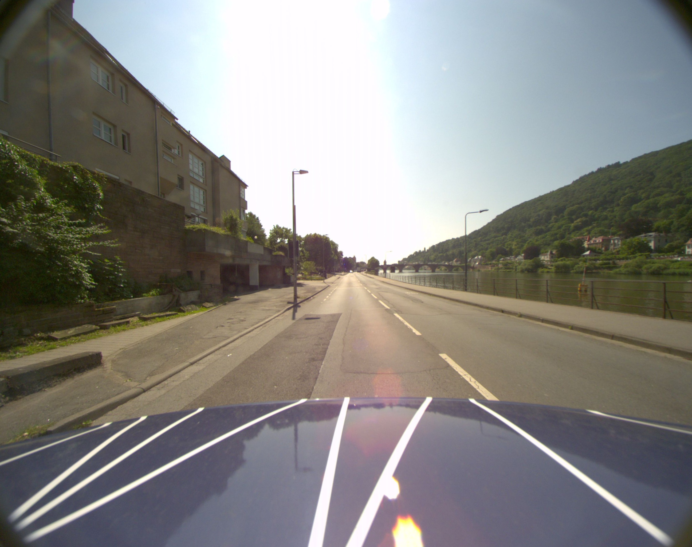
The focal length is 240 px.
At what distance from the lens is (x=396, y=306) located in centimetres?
1310

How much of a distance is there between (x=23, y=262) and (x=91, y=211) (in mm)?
3247

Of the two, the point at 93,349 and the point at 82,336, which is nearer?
the point at 93,349

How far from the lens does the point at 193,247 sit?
12.8m

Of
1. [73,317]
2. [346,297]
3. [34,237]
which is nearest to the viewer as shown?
[34,237]

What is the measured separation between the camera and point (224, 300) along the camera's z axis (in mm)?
14576

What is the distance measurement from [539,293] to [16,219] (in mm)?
18033

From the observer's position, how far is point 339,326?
805 cm

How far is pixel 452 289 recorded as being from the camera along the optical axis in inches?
820

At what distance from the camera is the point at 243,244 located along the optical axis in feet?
56.6

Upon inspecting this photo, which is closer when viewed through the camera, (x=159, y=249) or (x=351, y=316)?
(x=351, y=316)

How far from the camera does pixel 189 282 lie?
12483mm

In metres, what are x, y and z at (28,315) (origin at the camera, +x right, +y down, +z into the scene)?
(-7.55, 0.94, 5.76)

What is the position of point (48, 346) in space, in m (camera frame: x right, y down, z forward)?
(-6.77, 1.60, 5.51)

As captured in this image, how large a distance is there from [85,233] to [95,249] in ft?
3.32

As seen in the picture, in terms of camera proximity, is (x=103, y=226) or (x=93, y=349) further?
(x=103, y=226)

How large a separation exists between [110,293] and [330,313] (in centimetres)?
788

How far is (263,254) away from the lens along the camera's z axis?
81.3ft

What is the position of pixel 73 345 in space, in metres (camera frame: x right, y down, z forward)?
(-6.45, 1.63, 5.72)

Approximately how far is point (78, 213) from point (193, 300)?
5.48 meters

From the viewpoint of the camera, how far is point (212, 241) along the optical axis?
1343 centimetres

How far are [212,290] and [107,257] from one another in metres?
4.99

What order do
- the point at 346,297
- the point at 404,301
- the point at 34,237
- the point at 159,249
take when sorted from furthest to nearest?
the point at 346,297 > the point at 404,301 > the point at 159,249 > the point at 34,237
